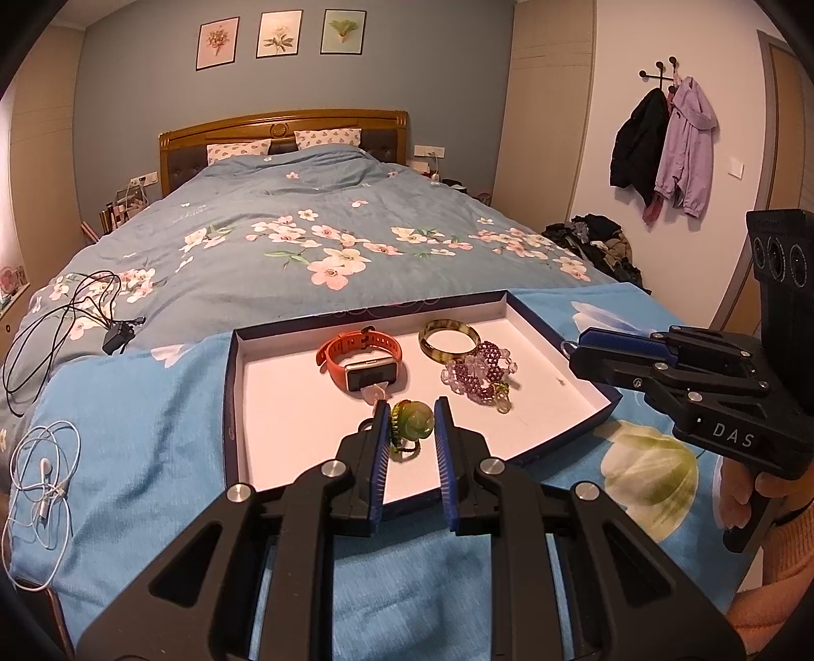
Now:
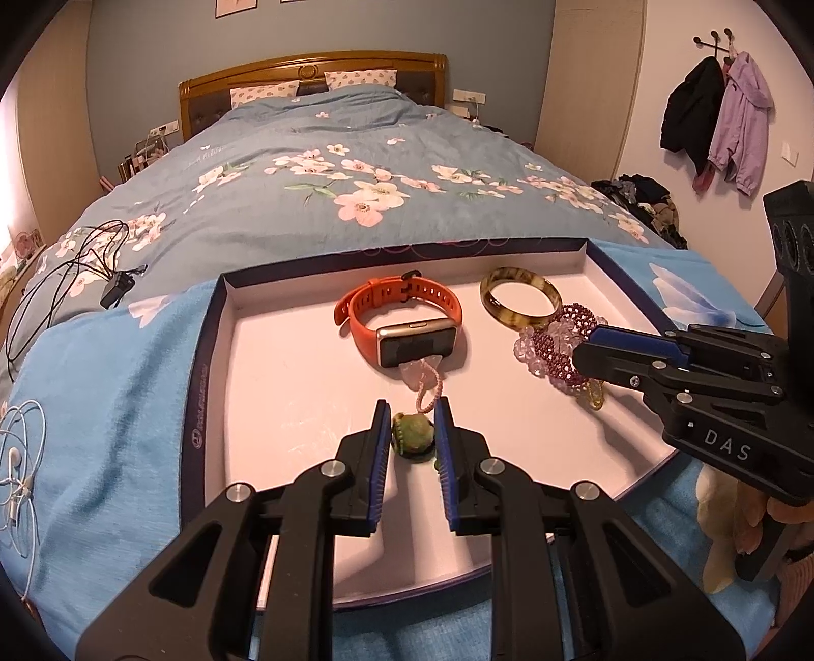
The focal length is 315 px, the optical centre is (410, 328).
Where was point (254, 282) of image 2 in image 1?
[257, 336]
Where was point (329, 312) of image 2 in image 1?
[312, 357]
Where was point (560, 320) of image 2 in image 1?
[476, 354]
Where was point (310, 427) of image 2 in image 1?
[304, 429]
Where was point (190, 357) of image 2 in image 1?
[212, 388]
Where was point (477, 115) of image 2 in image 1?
[437, 169]
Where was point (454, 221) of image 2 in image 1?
[407, 281]
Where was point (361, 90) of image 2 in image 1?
[328, 149]
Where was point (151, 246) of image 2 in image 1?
[146, 300]
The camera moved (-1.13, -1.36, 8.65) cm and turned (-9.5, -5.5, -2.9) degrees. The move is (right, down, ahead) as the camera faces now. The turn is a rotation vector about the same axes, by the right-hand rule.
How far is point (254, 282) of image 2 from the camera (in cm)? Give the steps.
Same point in image 1: (257, 336)
Lens distortion: too large to triangulate
Estimated depth ≈ 18.5 cm
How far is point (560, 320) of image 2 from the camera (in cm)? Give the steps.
Same point in image 1: (476, 354)
Lens distortion: too large to triangulate
Estimated depth ≈ 18.3 cm
